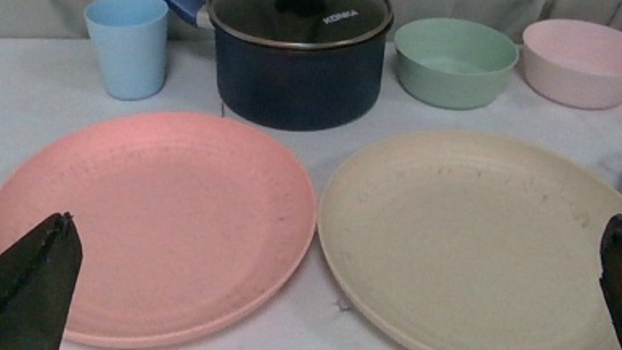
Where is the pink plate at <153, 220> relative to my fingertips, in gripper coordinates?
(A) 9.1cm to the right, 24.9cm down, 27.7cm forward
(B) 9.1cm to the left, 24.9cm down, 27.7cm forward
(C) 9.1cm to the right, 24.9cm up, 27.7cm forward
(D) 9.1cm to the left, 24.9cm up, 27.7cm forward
(B)
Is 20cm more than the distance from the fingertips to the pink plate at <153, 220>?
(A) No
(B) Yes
(A)
